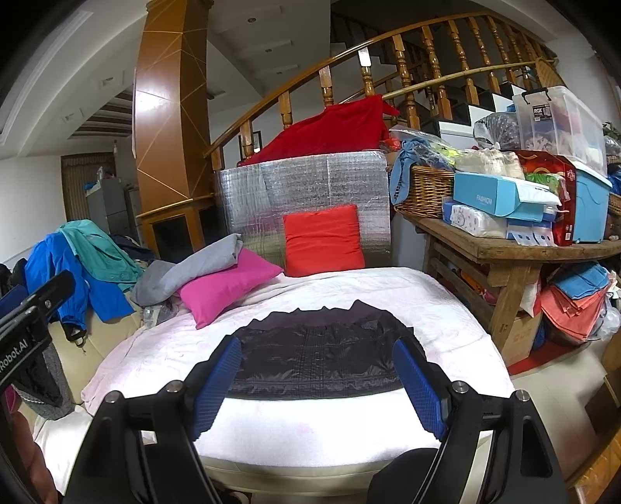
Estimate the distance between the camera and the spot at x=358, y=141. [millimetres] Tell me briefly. That's 1152 mm.
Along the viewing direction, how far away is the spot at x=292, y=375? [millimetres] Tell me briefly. Looks like 467 mm.
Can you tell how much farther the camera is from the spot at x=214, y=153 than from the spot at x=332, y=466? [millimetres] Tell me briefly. Estimated 915 mm.
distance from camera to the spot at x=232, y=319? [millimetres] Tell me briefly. Depth: 817 mm.
